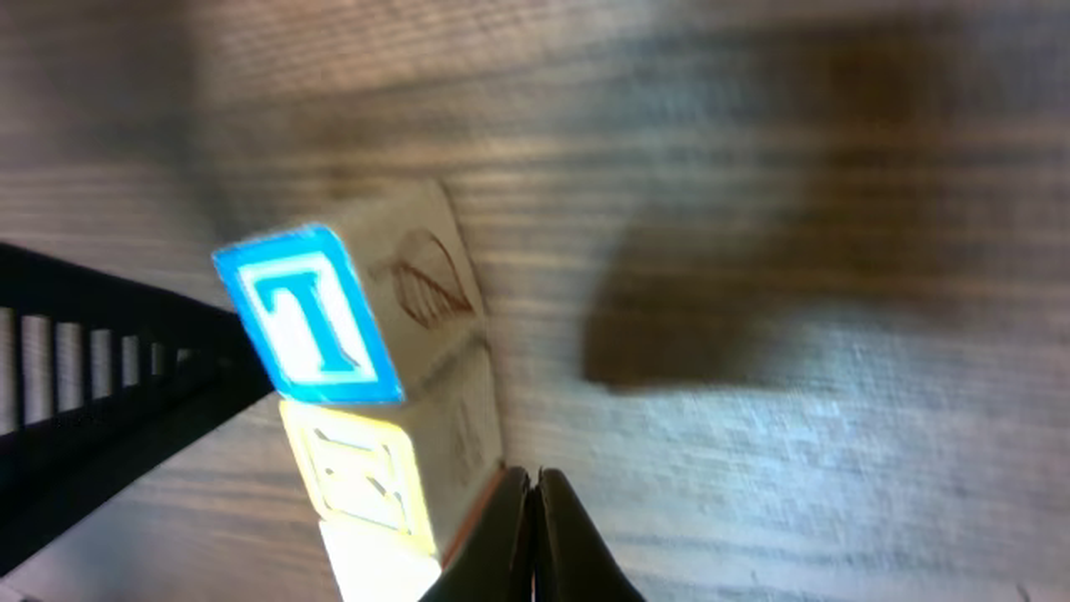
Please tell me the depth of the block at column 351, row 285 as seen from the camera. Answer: roughly 8.3 centimeters
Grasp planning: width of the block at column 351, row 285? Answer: roughly 4.2 centimeters
